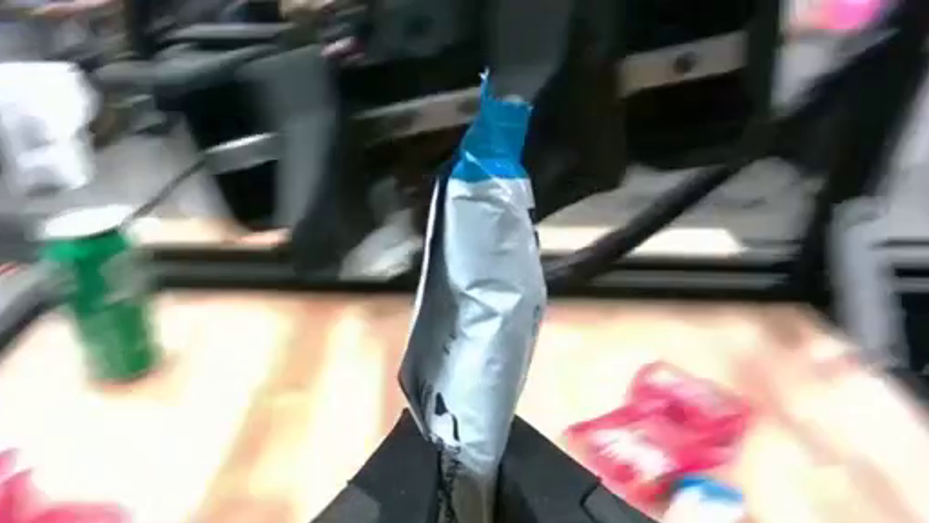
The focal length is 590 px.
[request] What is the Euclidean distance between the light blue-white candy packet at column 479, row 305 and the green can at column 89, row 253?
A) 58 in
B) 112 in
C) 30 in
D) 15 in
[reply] D
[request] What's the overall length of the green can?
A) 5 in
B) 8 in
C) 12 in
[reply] A
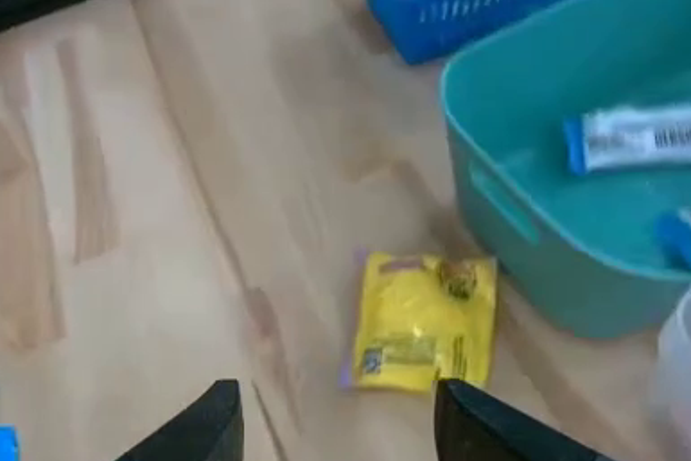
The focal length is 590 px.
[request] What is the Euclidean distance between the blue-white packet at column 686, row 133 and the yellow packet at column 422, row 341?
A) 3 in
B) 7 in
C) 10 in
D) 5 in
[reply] B
